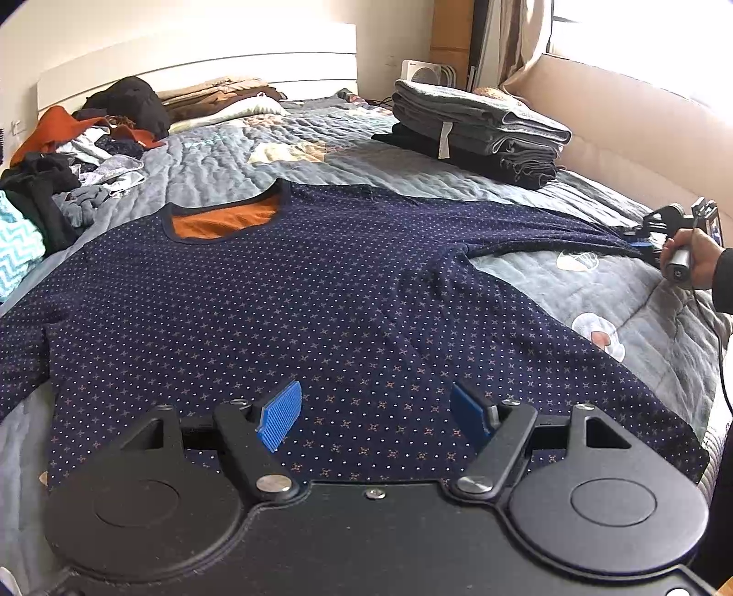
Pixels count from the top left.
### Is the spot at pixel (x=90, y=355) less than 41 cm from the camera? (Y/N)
Y

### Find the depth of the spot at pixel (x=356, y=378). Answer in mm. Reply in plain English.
In this image, the depth of the spot at pixel (x=356, y=378) is roughly 222 mm.

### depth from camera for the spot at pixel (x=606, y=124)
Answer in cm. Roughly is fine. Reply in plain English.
From the viewpoint of this photo, the spot at pixel (x=606, y=124) is 113 cm away.

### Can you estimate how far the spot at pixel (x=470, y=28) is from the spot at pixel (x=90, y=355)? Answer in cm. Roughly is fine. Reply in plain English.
The Euclidean distance from the spot at pixel (x=90, y=355) to the spot at pixel (x=470, y=28) measures 217 cm.

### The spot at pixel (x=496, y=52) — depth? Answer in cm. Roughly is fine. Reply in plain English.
In camera coordinates, the spot at pixel (x=496, y=52) has a depth of 141 cm.

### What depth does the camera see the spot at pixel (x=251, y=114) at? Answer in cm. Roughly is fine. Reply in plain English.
In camera coordinates, the spot at pixel (x=251, y=114) has a depth of 120 cm.

